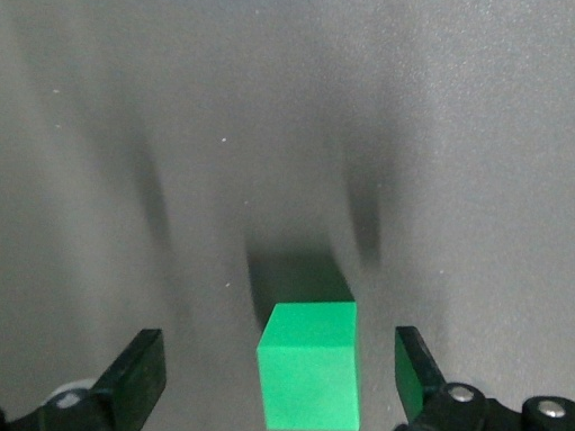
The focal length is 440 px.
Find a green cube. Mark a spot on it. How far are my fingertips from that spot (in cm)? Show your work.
Where the fingertips would meet: at (281, 359), depth ≈ 16.4 cm
Green cube: at (308, 342), depth ≈ 15.3 cm
Ahead = object depth - fingertip depth = 15.3 - 16.4 = -1.1 cm
Right of the fingertips ≈ 1.0 cm
Down from the fingertips ≈ -1.0 cm
Straight-line distance = √(ahead² + right² + down²) = √((-1.1)² + 1.0² + (-1.0)²) = 1.8 cm
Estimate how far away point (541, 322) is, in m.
0.169
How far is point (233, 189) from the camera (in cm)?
17.1
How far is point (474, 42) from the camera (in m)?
0.148
